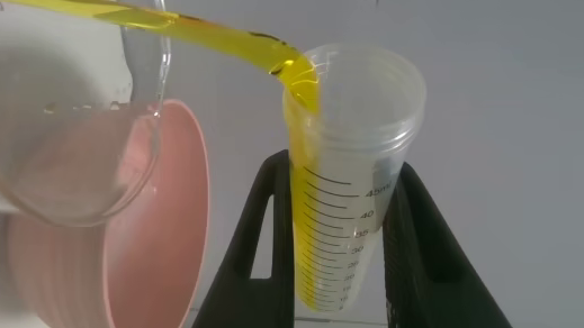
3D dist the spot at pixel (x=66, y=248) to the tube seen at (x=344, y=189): 121 mm
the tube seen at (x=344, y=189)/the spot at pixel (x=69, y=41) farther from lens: the spot at pixel (x=69, y=41)
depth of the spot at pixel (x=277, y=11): 278 mm
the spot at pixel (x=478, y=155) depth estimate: 312 mm
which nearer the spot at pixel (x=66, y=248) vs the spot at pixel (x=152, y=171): the spot at pixel (x=66, y=248)
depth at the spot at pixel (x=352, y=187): 103 mm
